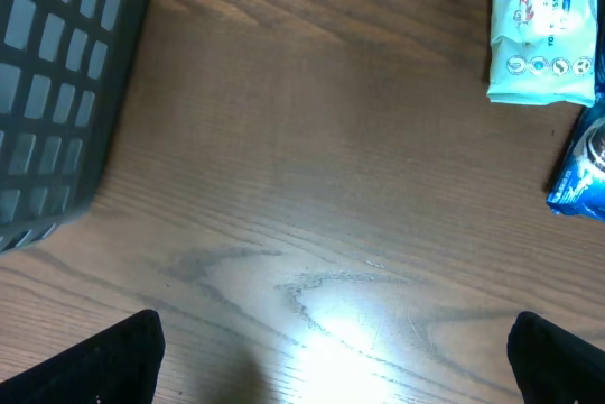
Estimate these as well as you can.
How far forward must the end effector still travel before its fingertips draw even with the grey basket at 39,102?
15.3 cm

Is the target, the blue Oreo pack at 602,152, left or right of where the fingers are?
right

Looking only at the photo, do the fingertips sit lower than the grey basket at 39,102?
yes

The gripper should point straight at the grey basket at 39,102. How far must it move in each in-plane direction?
17.8 cm to the left / 3.0 cm up

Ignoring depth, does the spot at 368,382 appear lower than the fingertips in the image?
yes

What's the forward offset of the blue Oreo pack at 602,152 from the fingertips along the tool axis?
17.7 cm

